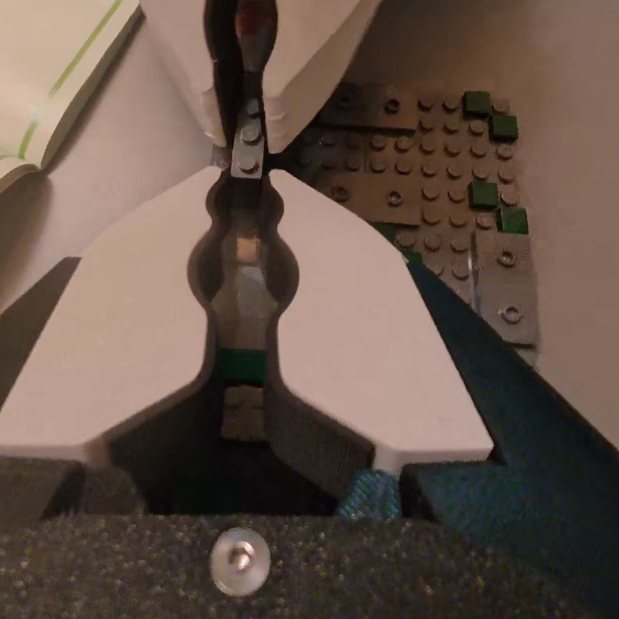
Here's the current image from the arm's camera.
Query: Report the depth value at the grey baseplate @ (438, 198). (in mm) Tell me briefly.
Result: It's about 160 mm away.
Query: What depth would a depth sensor at the camera report for the point at (196, 459), in mm? Tell me briefly.
Result: Depth: 140 mm.
Query: How far does the point at (581, 343) lie from the point of view of this shot, in mm? Tell me briefly.
Result: 161 mm.
Query: I need the actual distance from the point at (576, 273) to the point at (114, 172), not the on-screen one. (in mm) Tell me briefly.
Result: Around 147 mm.
Query: How far does the camera sit from the point at (576, 273), in mm? Tell me briefly.
Result: About 164 mm from the camera.
Query: Need depth of the point at (114, 172) from the camera. (in mm) Tell me briefly.
Result: The depth is 151 mm.
Query: I want to know how far the point at (591, 180) is from the camera. (in mm) Tell me briefly.
Result: Roughly 170 mm from the viewpoint.
Query: From this vantage point, how far off is the point at (400, 218), in mm? Tell me briefly.
Result: That's 155 mm.
